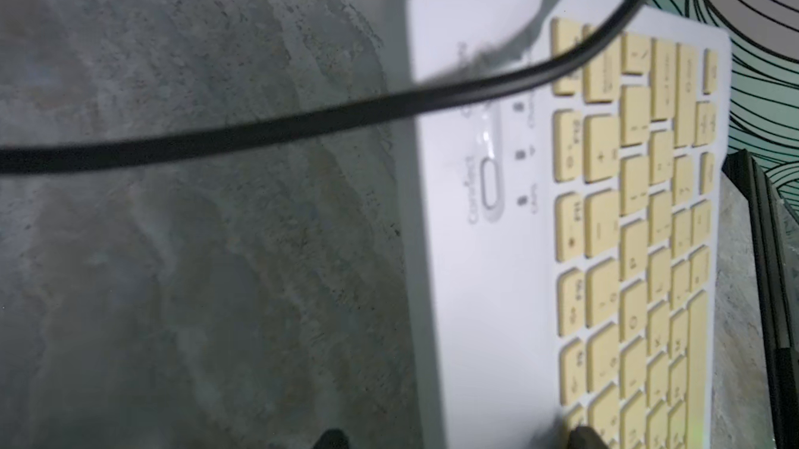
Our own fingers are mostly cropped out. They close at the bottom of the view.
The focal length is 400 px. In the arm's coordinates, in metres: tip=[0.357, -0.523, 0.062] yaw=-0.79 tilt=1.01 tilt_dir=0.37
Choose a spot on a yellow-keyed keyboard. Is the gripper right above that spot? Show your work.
Yellow-keyed keyboard: at (510, 288)
Spot straight below the gripper: (455, 445)
Offset right in the picture ≈ -0.012 m, after correcting for the viewing angle (in raw pixels, the point is right of the landing spot)
Offset up in the picture ≈ 0.026 m
Picture right, in the arm's axes = (cos(yaw), sin(yaw)) = (cos(-0.79), sin(-0.79)) = (0.704, -0.710)
Picture up, in the arm's axes = (-sin(yaw), cos(yaw)) = (0.710, 0.704)
Move = offset right × picture right + offset up × picture up = -0.012 × (0.704, -0.710) + 0.026 × (0.710, 0.704) = (0.010, 0.027) m
Target = tip + move = (0.357, -0.523) + (0.010, 0.027) = (0.367, -0.496) m
Length of the move = √(0.010² + 0.027²) = 0.029 m
Lined up (within 0.02 m)? 0.029 ≥ 0.02, so no
